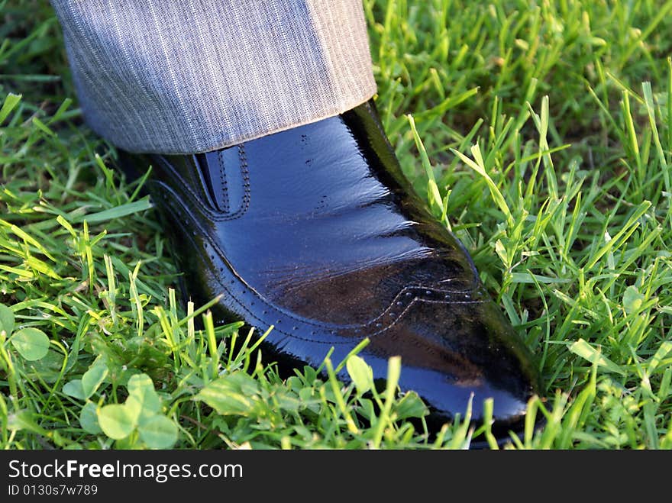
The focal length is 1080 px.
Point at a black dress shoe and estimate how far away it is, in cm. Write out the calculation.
Location: (340, 261)
Edges: (129, 157), (535, 389)
Span in pixels = √((535 − 129)² + (389 − 157)²) = 468 px
Actual span ≈ 20.0 cm
Depth = focal length × actual span ÷ span in pixels = 1080 × 20.0 ÷ 468 = 46.2 cm
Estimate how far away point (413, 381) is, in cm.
42.6
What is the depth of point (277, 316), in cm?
45.1
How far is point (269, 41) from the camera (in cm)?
46.2
